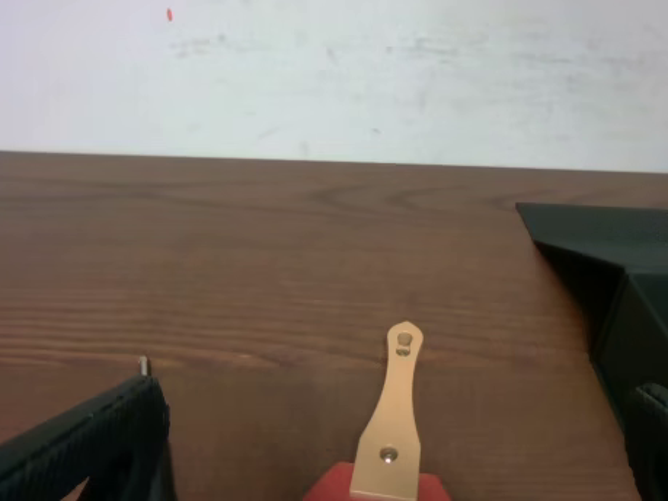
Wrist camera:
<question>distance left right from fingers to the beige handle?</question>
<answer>0.3 inches to the left</answer>
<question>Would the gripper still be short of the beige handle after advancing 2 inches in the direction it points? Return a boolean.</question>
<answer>True</answer>
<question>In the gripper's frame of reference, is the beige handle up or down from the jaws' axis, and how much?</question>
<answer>5.6 inches down</answer>
